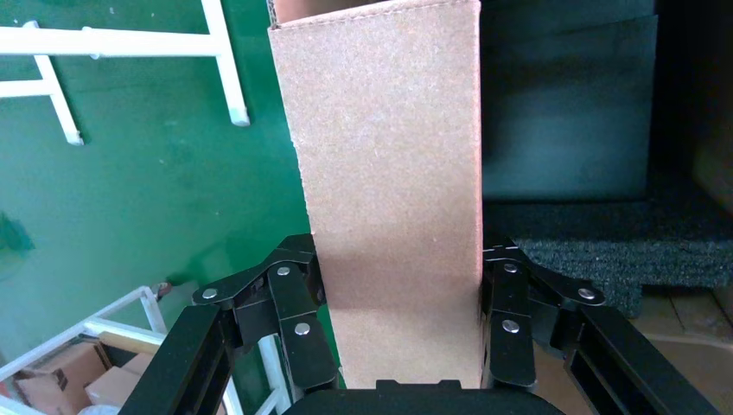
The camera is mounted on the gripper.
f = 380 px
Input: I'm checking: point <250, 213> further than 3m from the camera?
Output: no
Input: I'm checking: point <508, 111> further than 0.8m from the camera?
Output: no
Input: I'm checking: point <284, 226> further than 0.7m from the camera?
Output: yes
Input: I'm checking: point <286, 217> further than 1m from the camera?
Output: yes
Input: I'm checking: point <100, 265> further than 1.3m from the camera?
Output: yes
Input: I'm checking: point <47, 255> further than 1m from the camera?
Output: yes
